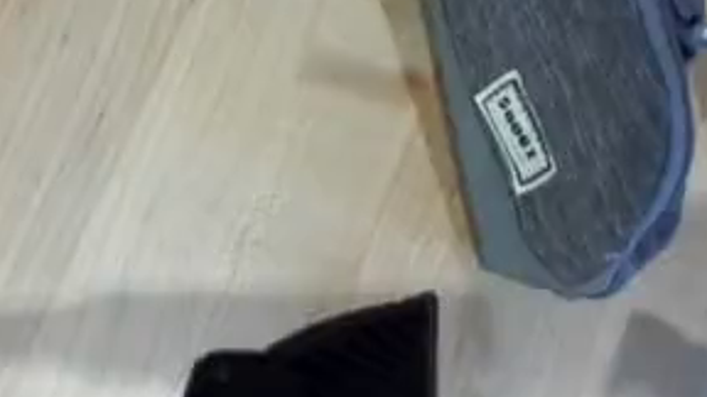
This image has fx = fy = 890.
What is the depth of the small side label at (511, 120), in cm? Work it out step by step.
Real span ~ 3.7 cm
Opposite edges: (494, 81), (540, 184)
Span in the image = sqrt((540 - 494)**2 + (184 - 81)**2) = 113 px
Distance from the camera = focal length * real span / span in the image = 890 * 3.7 / 113 = 29.1 cm
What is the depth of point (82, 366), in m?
0.296
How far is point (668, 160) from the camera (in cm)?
26.3
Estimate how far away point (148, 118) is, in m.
0.314
